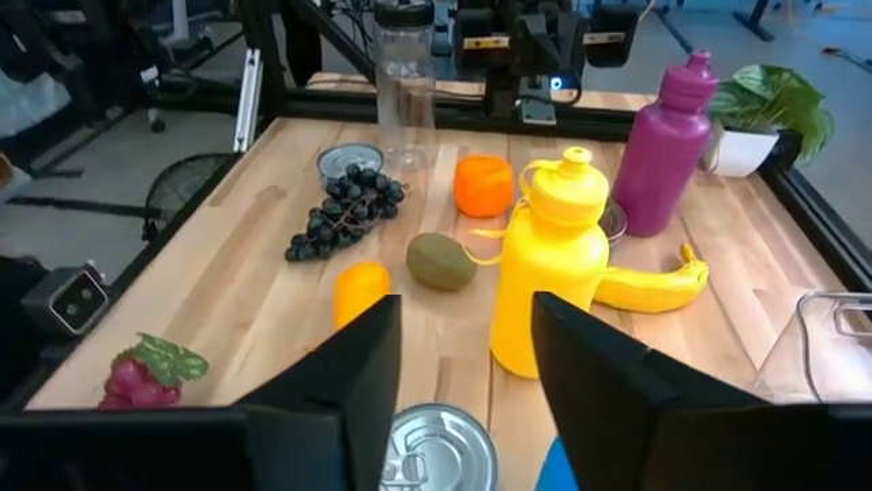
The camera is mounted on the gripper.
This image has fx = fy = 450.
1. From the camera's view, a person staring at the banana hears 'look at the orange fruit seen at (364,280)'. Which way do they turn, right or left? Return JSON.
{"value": "left"}
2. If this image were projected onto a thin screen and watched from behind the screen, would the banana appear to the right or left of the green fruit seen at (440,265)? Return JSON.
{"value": "left"}
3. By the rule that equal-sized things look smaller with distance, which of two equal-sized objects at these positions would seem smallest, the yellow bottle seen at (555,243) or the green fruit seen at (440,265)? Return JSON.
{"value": "the green fruit"}
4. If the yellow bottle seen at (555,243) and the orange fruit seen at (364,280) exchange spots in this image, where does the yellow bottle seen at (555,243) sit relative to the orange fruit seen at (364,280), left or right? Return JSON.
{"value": "left"}
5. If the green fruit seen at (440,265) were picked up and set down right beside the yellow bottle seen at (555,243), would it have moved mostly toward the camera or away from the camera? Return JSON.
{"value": "toward the camera"}
